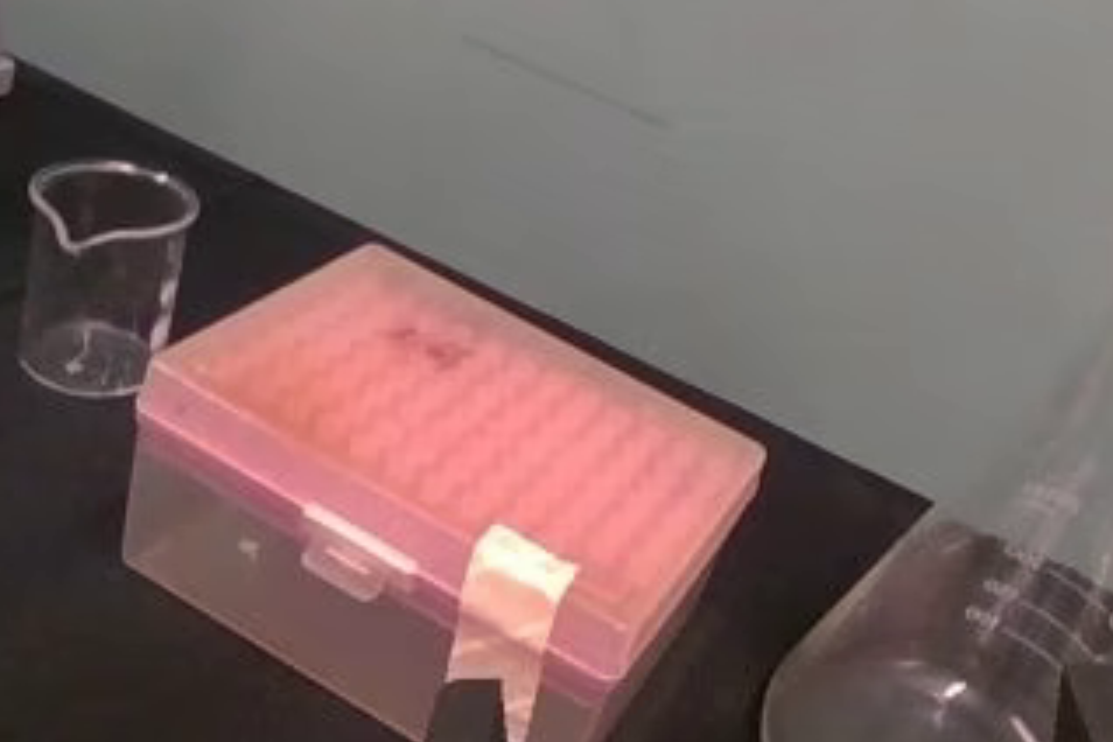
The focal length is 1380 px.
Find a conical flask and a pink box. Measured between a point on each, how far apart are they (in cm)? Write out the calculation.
Conical flask: pixel (915, 705), depth ≈ 29.0 cm
Pink box: pixel (372, 418), depth ≈ 29.6 cm
Difference across the image ≈ 13.0 cm
Depth difference = 29.6 − 29.0 = 0.6 cm
Distance = √(difference across the image² + depth difference²) = √(13.0² + 0.6²) = 13.0 cm
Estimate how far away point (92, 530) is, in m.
0.311
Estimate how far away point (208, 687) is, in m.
0.284
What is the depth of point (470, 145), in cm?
75.1
